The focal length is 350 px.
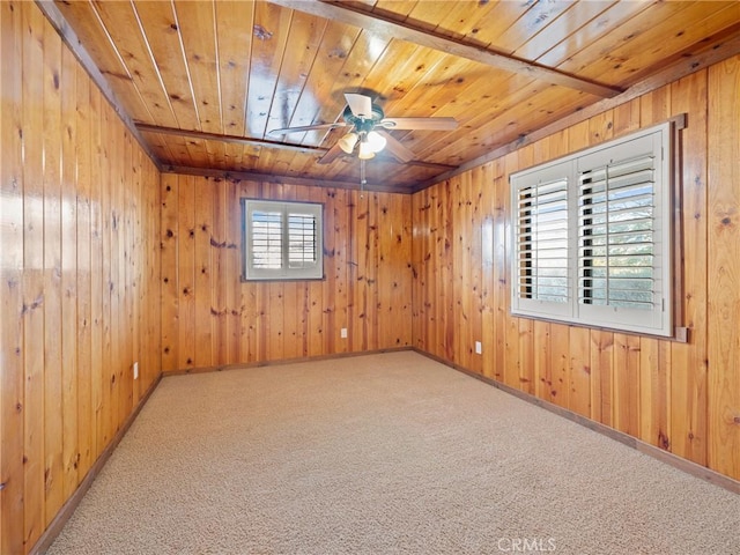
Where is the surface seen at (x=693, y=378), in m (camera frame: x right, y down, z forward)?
(1.88, 0.59, 2.03)

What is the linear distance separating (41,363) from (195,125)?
6.98ft

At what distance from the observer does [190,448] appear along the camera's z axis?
2.32 meters

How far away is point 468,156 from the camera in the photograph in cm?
369

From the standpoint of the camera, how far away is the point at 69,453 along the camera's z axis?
169 cm

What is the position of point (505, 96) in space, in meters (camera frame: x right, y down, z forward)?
(0.94, -1.25, 2.42)

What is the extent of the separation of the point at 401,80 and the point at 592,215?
5.44 ft

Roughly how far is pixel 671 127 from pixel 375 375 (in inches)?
127

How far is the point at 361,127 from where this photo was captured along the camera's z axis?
2.40 meters

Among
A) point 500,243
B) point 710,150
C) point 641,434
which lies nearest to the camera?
point 710,150

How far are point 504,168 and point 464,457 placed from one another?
8.50 feet

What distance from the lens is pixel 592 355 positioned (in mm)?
2615

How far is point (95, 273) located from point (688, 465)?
3625 mm

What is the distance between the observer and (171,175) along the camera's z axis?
3908 mm

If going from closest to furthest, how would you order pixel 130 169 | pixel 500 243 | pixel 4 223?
1. pixel 4 223
2. pixel 130 169
3. pixel 500 243

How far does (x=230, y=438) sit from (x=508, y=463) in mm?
1854

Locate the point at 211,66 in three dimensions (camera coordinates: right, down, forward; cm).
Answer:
(-92, -123, 203)

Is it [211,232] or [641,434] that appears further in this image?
[211,232]

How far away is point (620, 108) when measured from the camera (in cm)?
238

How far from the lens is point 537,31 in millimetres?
1726

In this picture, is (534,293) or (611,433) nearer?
(611,433)

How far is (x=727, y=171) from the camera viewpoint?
188cm
